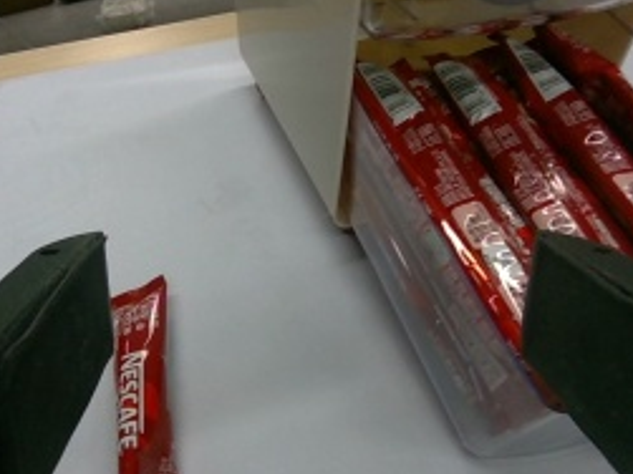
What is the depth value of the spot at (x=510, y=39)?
23.4 cm
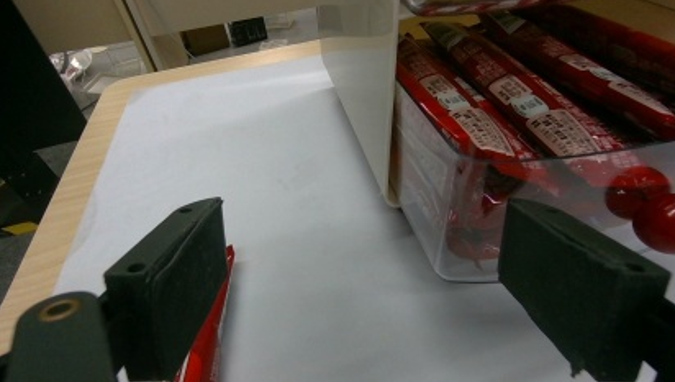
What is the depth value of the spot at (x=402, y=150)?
14.2 cm
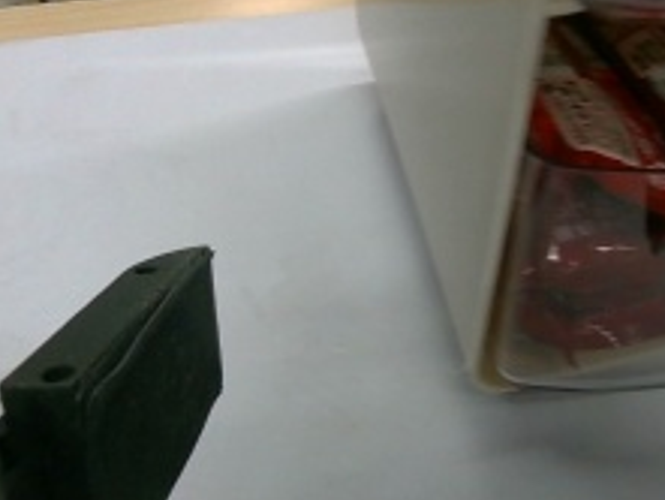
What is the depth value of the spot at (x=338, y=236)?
19.8 cm
